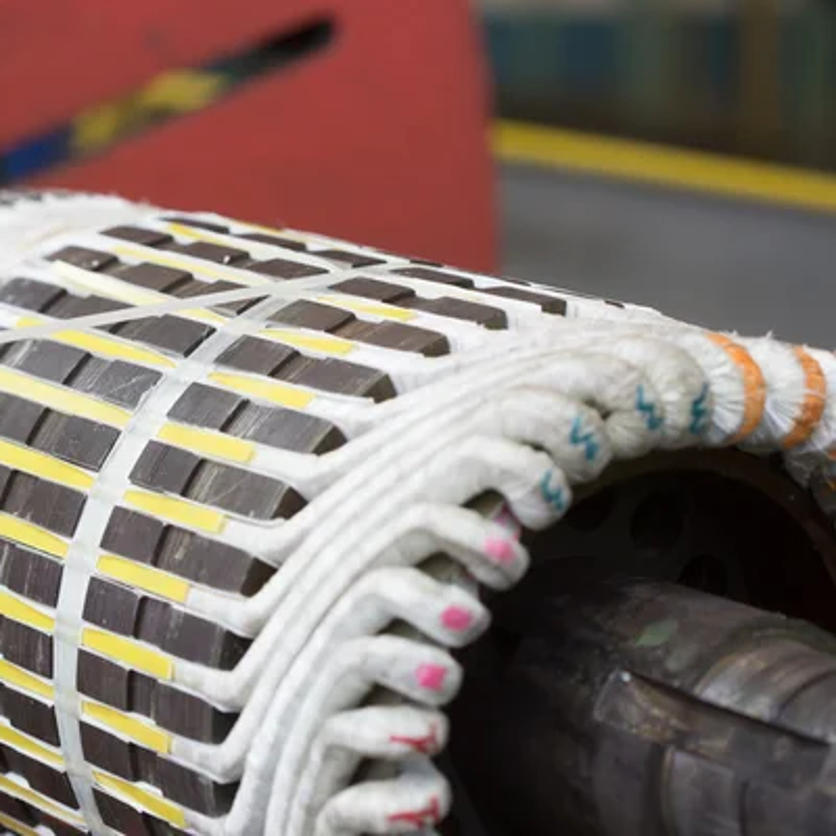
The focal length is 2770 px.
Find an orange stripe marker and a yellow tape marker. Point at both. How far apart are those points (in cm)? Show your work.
Orange stripe marker: pixel (749, 387), depth ≈ 117.9 cm
Yellow tape marker: pixel (42, 391), depth ≈ 129.2 cm
Offset in the image plane ≈ 30.7 cm
Depth offset = 129.2 − 117.9 = 11.3 cm
Distance = √(offset in the image plane² + depth offset²) = √(30.7² + 11.3²) = 32.7 cm
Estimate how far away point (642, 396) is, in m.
1.147
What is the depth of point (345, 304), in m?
1.262
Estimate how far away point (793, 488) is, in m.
1.252
